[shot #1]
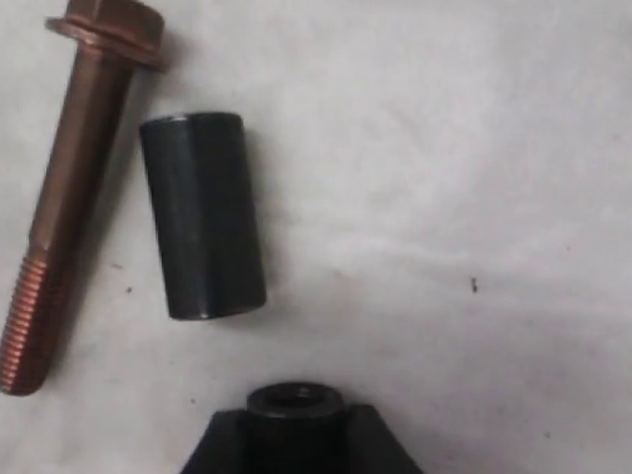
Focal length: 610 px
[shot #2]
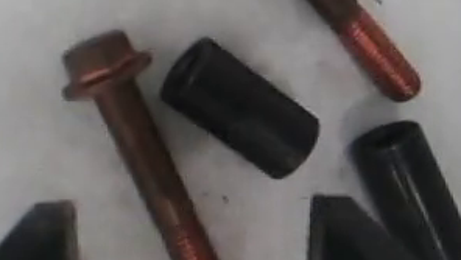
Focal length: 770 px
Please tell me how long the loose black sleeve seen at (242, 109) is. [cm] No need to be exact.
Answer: 4 centimeters.
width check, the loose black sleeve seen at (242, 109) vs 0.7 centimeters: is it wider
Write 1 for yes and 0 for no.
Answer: 1
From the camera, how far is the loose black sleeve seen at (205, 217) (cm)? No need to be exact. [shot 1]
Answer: 10 centimeters.
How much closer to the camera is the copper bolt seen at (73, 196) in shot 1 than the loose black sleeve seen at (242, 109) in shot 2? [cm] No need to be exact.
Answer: 6 centimeters.
